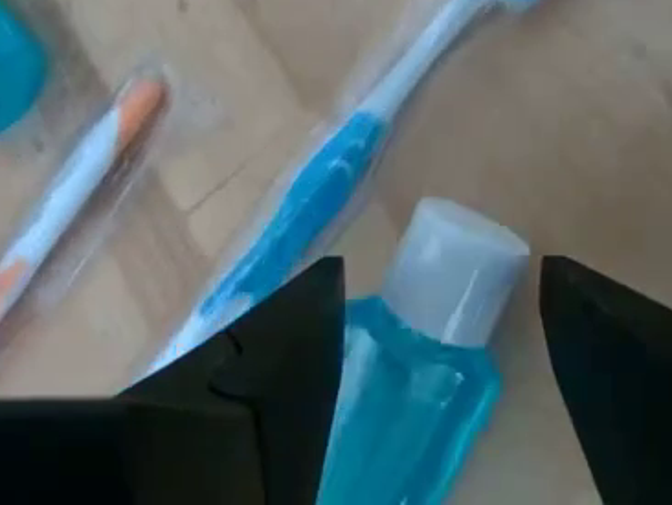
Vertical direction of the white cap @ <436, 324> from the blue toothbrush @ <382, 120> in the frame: down
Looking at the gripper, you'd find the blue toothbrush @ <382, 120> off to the left in this shot.
